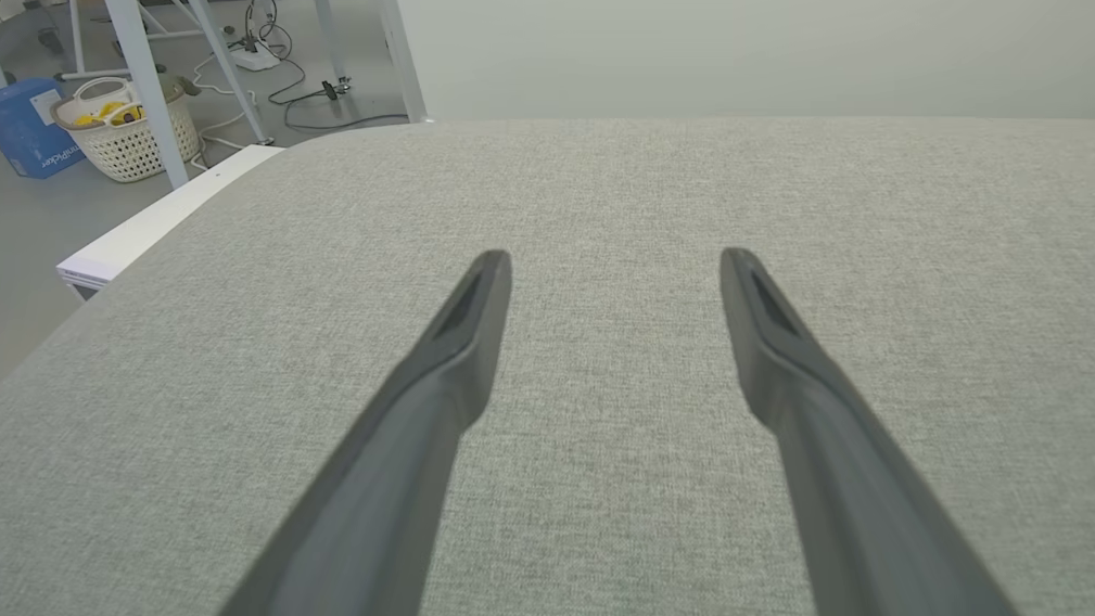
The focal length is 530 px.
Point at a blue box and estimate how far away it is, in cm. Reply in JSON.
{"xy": [18, 140], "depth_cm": 113.9}
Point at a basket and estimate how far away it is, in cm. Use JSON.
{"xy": [127, 128], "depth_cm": 108.2}
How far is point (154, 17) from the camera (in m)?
2.28
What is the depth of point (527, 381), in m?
0.22
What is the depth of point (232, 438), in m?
0.21
